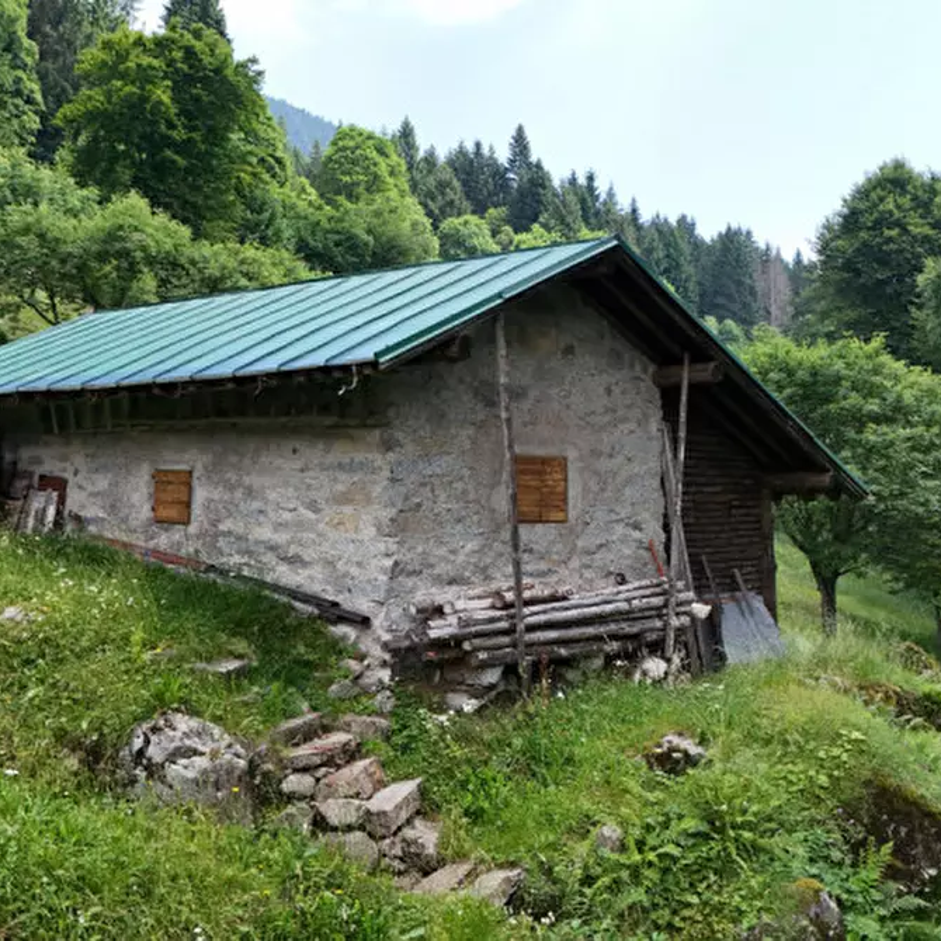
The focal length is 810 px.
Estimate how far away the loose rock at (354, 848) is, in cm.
577.7
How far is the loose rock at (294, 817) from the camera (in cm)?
585.5
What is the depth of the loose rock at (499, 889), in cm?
552.0
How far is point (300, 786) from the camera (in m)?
6.160
